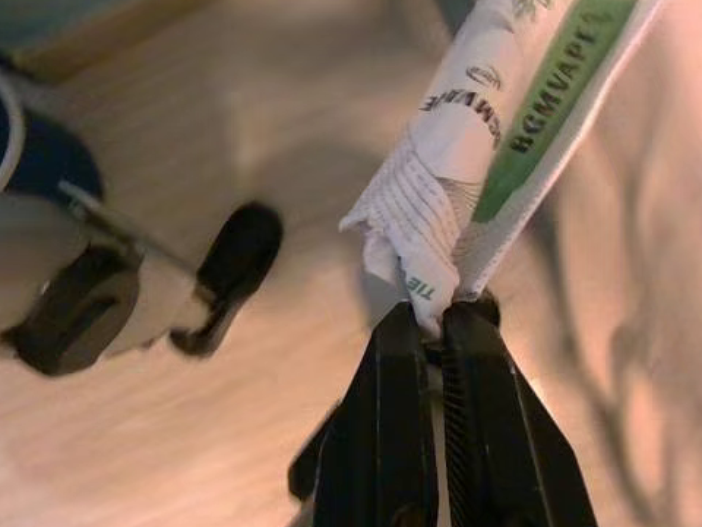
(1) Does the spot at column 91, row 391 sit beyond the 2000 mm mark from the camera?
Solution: No.
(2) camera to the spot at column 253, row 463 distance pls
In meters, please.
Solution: 0.662 m.
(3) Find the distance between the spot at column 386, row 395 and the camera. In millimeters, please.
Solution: 77 mm.
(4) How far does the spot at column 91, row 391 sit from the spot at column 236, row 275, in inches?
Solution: 9.6 in.
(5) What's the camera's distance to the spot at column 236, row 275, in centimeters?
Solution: 63.0 cm.
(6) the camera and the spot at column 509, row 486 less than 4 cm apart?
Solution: No.
